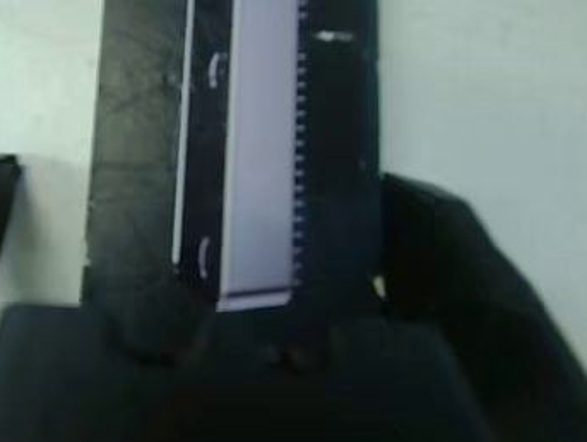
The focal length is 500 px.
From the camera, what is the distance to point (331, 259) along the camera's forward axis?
0.319 feet

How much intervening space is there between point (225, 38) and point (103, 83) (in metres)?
0.026

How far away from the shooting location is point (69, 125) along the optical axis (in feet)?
0.374

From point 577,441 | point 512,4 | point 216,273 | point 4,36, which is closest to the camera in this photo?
point 577,441

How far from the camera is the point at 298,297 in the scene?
93 mm

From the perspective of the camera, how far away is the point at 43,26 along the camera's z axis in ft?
0.380

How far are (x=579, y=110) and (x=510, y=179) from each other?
0.027 metres

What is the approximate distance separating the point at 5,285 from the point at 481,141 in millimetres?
121

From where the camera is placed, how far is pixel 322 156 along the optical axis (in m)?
0.102

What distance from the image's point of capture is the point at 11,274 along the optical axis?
4.22 inches

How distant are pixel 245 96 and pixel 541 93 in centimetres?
8.4

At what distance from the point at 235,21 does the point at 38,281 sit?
0.072 metres

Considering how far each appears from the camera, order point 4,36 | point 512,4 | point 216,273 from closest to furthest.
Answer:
1. point 216,273
2. point 4,36
3. point 512,4

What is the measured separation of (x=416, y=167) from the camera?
5.19 inches

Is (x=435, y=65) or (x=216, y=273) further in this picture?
(x=435, y=65)

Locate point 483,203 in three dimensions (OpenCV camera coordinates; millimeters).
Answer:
(45, -4, 135)

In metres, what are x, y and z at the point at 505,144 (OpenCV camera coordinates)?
(0.051, -0.019, 0.138)

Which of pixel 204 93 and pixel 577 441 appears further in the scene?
pixel 204 93

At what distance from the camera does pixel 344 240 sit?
0.099 m

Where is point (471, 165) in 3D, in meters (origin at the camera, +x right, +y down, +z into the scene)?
(0.043, -0.014, 0.135)

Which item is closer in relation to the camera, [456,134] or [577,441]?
[577,441]

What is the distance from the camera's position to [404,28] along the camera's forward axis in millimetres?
136
